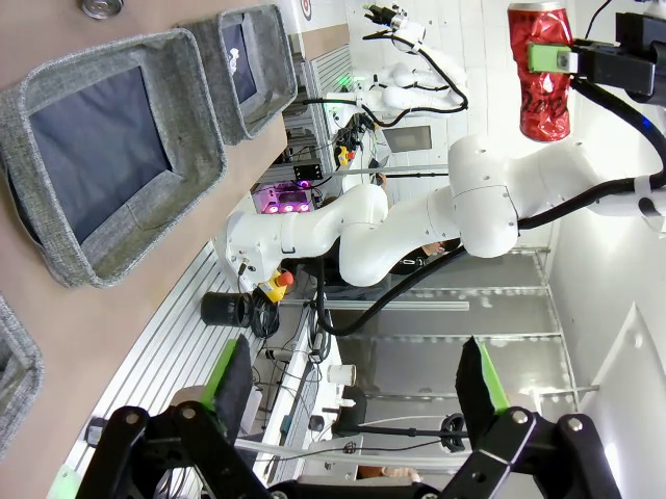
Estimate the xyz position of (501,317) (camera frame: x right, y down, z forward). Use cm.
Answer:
(156.4, 60.5, 333.4)

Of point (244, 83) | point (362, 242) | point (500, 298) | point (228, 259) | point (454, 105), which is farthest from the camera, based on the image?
point (500, 298)

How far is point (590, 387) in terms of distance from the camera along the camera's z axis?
2.444 metres

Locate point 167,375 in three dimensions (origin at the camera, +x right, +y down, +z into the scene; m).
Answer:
(-0.346, 0.249, 0.694)

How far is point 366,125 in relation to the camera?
2000 millimetres

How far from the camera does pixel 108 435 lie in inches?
3.22

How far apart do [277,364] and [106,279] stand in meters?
0.853

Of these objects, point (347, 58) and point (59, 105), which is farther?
point (347, 58)

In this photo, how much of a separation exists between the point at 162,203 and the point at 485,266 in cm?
376.2

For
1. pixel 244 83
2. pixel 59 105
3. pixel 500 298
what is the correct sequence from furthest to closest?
pixel 500 298, pixel 244 83, pixel 59 105

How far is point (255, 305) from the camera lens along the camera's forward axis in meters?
1.036

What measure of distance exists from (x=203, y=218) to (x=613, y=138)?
107.90 inches

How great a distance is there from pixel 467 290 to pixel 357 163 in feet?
6.949

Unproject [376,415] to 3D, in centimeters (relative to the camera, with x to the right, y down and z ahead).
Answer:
(32.1, 130.0, 285.1)

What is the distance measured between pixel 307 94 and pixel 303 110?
0.321 feet

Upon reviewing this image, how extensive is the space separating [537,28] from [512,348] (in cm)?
337.5

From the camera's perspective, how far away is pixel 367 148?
2241mm

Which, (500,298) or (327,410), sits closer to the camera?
(327,410)

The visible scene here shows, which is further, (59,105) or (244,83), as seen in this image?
(244,83)

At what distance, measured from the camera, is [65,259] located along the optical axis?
29.5cm

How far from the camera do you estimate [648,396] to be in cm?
164.8

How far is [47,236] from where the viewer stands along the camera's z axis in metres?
0.280

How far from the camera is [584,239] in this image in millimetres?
2758
